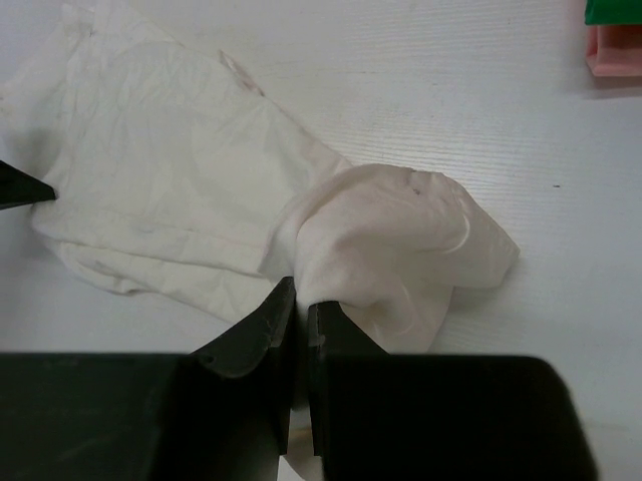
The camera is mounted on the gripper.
<question>Give me the range from the camera to point (x=311, y=174).</question>
<answer>About 32.3 cm from the camera.</answer>
<question>Estimate the distance between the camera and point (x=184, y=64).</question>
<answer>Depth: 39.6 cm.</answer>
<question>Point (x=265, y=143) and point (x=335, y=145): distance?</question>
<answer>~6.3 cm</answer>
<question>What's the camera's distance to point (x=561, y=285)?</question>
<answer>Maybe 26.5 cm.</answer>
<question>Let me know the depth of point (x=335, y=145).</question>
<answer>I'd say 33.3 cm.</answer>
<question>What is the distance between the camera and point (x=574, y=127)?</question>
<answer>That's 27.2 cm.</answer>
